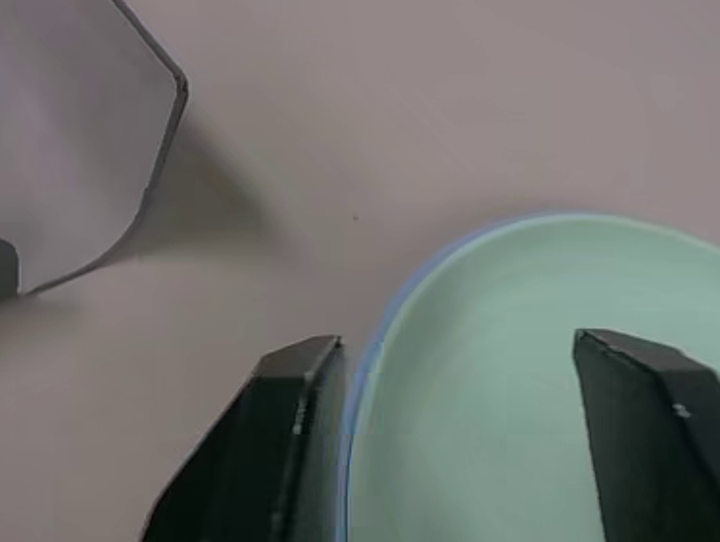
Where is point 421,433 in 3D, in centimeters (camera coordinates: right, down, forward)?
(1.5, 3.8, 17.8)

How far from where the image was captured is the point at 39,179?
18.8cm

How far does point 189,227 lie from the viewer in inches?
7.67

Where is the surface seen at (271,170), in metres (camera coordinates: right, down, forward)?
(-0.025, -0.029, 0.216)

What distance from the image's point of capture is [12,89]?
0.20 meters

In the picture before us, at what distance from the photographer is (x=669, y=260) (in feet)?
0.79

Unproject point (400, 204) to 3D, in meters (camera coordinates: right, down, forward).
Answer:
(0.012, -0.020, 0.231)

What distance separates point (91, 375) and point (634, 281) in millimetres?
161

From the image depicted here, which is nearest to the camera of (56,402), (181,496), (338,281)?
(181,496)

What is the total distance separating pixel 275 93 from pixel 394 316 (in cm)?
9.3

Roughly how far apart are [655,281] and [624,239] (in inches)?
0.71

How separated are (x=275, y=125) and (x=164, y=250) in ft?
0.20

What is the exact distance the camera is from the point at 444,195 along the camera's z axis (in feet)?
0.80

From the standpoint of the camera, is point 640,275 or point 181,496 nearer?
point 181,496

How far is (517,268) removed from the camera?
0.705 feet

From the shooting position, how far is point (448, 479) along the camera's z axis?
17.5cm

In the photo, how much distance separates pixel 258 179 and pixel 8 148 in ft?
0.21

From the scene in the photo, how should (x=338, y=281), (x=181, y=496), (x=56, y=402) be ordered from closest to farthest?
(x=181, y=496) → (x=56, y=402) → (x=338, y=281)

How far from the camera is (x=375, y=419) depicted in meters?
0.17

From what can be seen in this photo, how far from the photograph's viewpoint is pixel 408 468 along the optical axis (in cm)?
17.2

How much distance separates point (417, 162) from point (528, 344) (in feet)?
0.24

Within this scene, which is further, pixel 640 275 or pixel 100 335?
pixel 640 275
